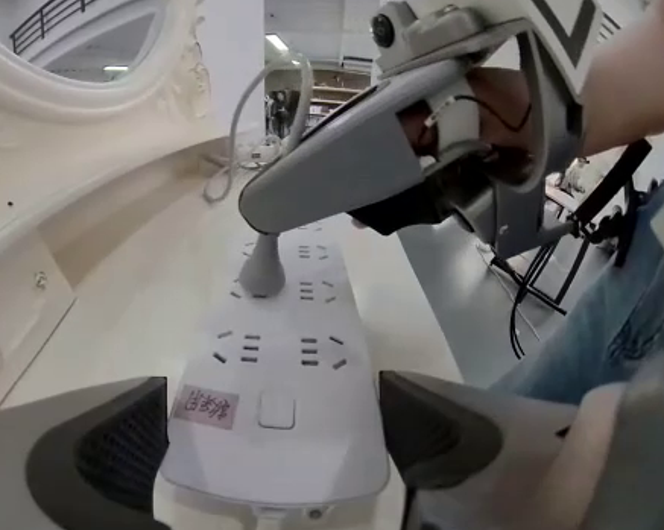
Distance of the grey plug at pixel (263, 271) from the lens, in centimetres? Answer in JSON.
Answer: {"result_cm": 11.8}
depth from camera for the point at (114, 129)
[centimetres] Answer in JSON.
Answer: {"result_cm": 20.0}
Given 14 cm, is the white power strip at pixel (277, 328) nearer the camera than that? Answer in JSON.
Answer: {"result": true}
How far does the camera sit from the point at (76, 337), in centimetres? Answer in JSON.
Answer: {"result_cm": 9.5}
